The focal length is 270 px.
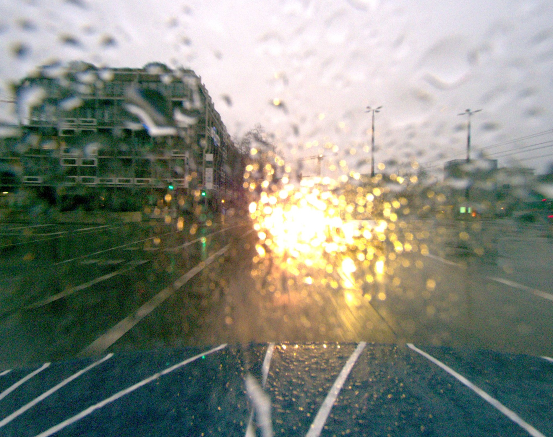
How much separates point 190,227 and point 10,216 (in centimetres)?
1389

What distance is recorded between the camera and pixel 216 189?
46877mm

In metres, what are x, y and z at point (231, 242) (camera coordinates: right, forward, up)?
(-2.01, 11.98, -1.05)

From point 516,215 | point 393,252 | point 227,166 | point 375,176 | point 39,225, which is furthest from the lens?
point 227,166

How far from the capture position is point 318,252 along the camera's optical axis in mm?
9732

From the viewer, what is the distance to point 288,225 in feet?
106

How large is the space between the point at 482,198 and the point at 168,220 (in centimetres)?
6931

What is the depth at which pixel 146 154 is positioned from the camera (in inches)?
1477

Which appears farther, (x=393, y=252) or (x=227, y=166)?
(x=227, y=166)

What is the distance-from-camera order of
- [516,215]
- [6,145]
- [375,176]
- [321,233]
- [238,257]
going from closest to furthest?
1. [238,257]
2. [321,233]
3. [375,176]
4. [6,145]
5. [516,215]

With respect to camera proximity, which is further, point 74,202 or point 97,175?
point 74,202

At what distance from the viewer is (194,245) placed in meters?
11.4

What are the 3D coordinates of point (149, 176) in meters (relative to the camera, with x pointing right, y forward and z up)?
(-19.48, 40.62, 6.49)

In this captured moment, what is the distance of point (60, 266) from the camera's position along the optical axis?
7.54 m

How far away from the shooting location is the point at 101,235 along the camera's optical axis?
1855 centimetres

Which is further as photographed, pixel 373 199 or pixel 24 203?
pixel 24 203

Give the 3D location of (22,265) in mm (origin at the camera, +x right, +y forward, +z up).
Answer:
(-7388, 7777, -1354)

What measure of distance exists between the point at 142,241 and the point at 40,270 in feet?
16.4

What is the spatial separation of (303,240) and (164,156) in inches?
1261

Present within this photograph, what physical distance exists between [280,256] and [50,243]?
10.3 m

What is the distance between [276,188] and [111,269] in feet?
178

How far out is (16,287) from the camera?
5.70 metres

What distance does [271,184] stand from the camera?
6182cm
